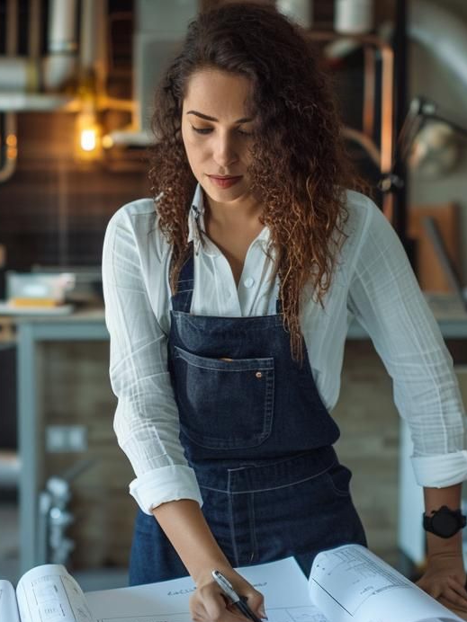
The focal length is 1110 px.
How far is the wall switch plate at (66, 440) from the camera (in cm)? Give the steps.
Edge pixels: (45, 439), (87, 439)
Physical span ≈ 15.4 cm
Span in pixels = 87 - 45 = 42 px
Distance from the camera = focal length * physical span / span in pixels = 1110 * 15.4 / 42 = 407.0 cm
